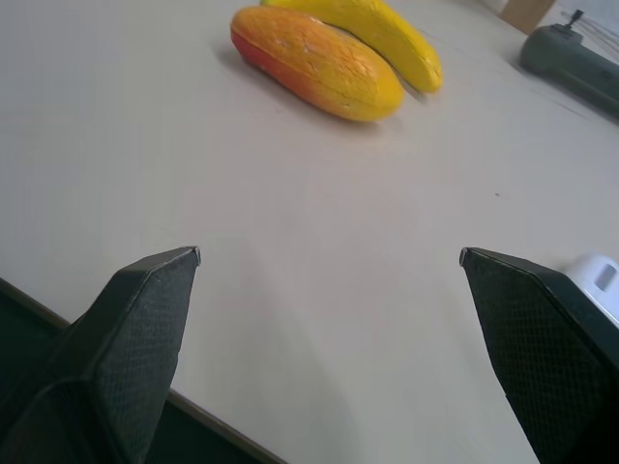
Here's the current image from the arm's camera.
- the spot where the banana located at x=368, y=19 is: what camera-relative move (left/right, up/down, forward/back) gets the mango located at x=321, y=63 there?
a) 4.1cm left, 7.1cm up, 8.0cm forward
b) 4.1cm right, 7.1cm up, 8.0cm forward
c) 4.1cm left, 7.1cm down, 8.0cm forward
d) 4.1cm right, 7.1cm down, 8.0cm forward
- b) 4.1cm right, 7.1cm up, 8.0cm forward
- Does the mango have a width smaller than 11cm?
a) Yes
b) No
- a) Yes
